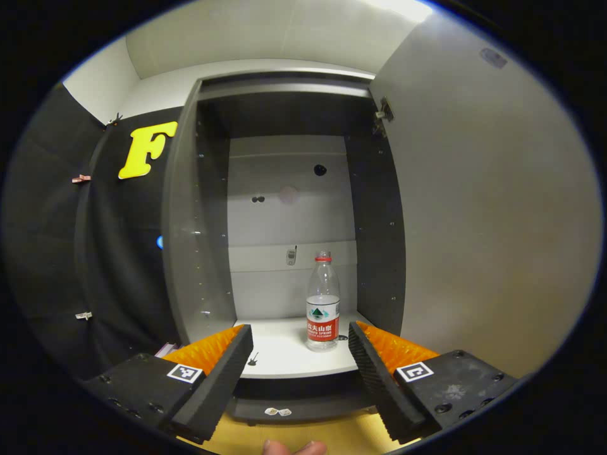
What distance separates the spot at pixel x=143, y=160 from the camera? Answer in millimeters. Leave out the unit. 636
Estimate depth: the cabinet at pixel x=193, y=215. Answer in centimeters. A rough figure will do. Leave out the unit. 32
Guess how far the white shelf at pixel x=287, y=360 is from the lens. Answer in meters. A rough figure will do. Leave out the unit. 0.30
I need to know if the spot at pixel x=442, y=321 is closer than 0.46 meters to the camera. Yes
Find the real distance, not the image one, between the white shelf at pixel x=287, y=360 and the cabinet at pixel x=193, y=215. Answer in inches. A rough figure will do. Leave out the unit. 14
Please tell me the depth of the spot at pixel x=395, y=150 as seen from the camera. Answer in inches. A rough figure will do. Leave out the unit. 11
